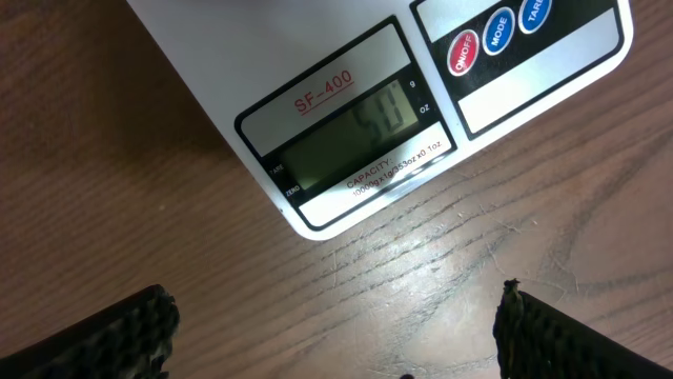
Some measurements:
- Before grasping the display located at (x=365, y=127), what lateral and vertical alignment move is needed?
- right: 11 millimetres, then up: 36 millimetres
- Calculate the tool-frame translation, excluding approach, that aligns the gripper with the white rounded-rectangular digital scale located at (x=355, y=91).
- right: 7 millimetres, then up: 50 millimetres
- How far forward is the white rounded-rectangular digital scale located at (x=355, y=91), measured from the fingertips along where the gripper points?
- ~57 millimetres
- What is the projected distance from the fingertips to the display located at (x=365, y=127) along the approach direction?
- ~56 millimetres
